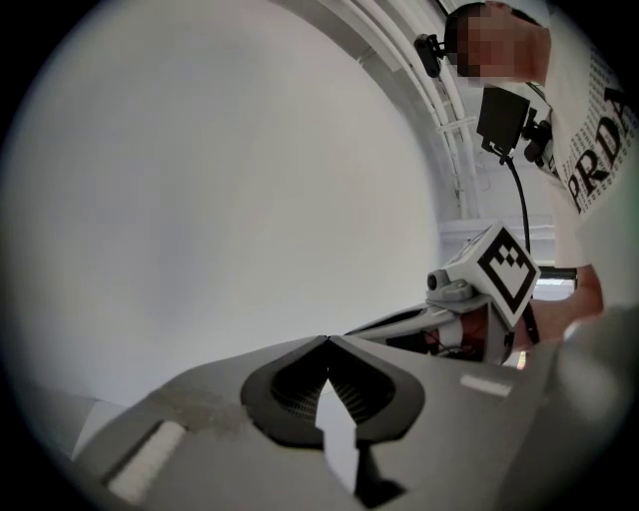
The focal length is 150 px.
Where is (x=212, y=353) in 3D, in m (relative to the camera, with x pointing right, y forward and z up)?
(-0.239, 0.253, -0.213)

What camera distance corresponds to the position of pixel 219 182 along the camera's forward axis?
265mm

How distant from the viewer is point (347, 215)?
1.680ft

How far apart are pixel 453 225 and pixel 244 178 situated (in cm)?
207.5

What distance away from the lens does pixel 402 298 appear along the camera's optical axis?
842 millimetres

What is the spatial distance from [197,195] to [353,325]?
62.6 cm

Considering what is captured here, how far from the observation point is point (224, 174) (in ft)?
0.887

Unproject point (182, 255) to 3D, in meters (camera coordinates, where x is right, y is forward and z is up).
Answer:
(-0.266, 0.228, 0.004)

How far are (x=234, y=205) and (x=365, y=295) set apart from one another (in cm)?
54.7

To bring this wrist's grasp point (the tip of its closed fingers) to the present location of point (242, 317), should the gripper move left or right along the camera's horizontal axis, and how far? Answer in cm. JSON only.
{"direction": "left", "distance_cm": 18.6}

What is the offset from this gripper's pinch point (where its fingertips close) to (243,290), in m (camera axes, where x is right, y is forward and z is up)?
(-0.180, 0.196, -0.021)

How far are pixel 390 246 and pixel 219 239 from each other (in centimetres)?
71.2

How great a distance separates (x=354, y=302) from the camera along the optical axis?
0.545m

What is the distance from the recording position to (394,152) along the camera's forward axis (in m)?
0.800

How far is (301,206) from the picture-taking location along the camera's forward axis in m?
0.396

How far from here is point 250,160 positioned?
0.303 metres

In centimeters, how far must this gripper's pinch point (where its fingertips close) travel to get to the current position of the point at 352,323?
49.1

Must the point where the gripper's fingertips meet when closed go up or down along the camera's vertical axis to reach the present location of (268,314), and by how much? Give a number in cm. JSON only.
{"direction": "down", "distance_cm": 8.7}

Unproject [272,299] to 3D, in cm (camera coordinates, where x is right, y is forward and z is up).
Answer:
(-12.0, 34.9, -10.5)

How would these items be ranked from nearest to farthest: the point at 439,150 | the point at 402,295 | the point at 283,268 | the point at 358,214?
1. the point at 283,268
2. the point at 358,214
3. the point at 402,295
4. the point at 439,150

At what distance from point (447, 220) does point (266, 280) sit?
240.9 centimetres

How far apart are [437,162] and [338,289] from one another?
2.435 metres

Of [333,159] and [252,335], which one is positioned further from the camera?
[333,159]

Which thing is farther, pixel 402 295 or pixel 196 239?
pixel 402 295

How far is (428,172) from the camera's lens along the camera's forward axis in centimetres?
135.0

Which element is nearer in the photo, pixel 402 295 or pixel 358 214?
pixel 358 214

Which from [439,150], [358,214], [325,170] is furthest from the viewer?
[439,150]
